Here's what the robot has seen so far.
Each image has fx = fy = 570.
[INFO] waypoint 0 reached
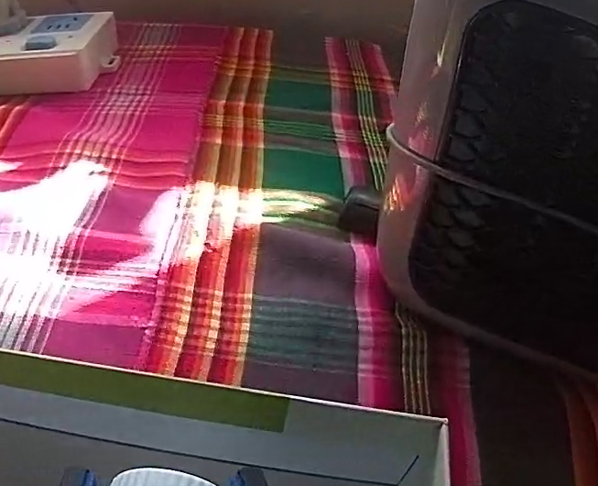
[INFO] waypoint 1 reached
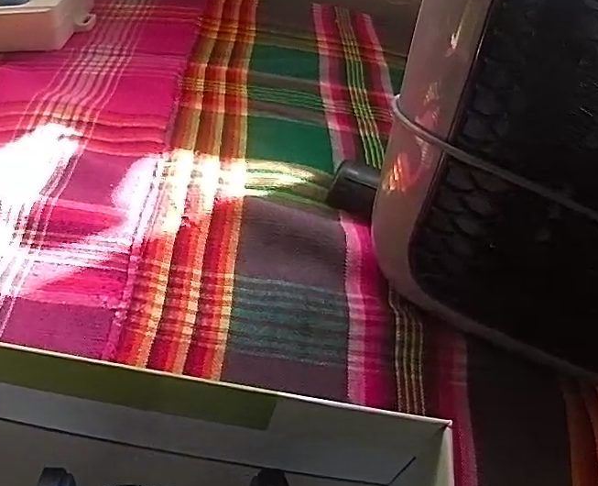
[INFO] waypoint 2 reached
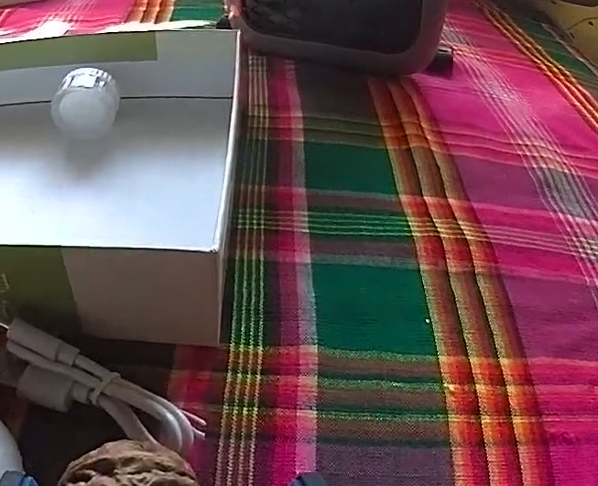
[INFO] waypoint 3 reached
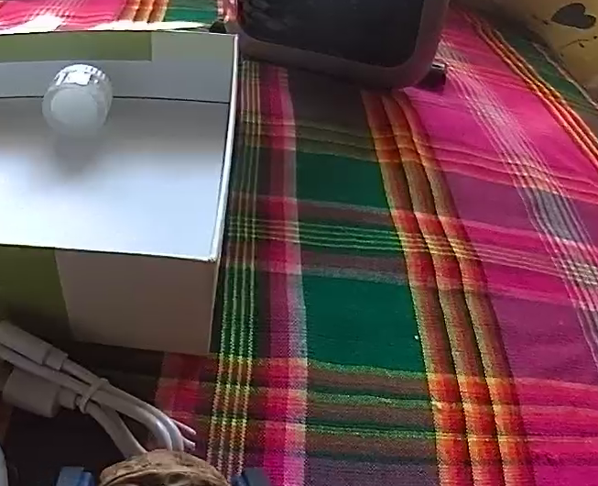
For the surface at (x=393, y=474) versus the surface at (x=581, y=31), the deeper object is the surface at (x=581, y=31).
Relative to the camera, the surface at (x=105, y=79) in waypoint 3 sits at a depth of 21.6cm.
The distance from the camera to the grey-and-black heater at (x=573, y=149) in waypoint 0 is 13.4cm.
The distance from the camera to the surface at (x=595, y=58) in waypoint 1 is 11.1cm.
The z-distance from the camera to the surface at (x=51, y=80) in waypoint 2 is 24.2cm.
